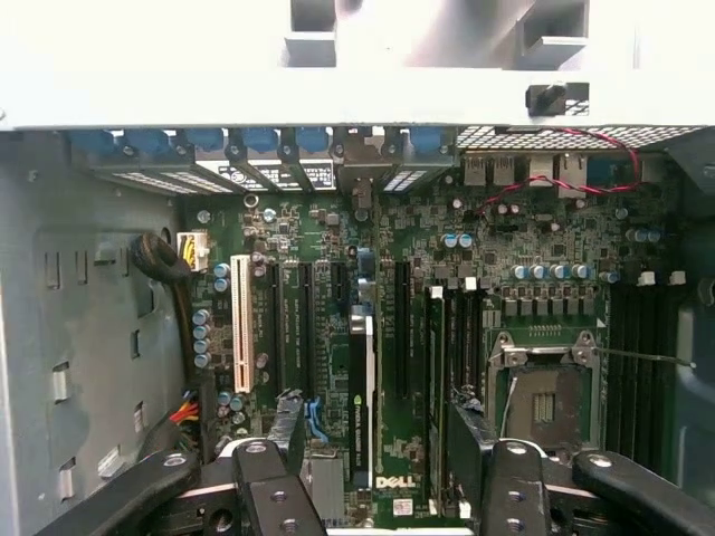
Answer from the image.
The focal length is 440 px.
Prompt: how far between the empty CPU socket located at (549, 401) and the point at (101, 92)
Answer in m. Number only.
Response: 0.297

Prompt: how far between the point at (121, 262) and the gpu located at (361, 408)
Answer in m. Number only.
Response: 0.137

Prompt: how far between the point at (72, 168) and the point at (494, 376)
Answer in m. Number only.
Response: 0.260

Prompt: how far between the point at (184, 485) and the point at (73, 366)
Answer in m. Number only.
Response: 0.116

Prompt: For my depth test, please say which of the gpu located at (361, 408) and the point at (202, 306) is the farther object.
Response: point at (202, 306)

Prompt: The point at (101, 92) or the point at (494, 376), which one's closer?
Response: point at (101, 92)

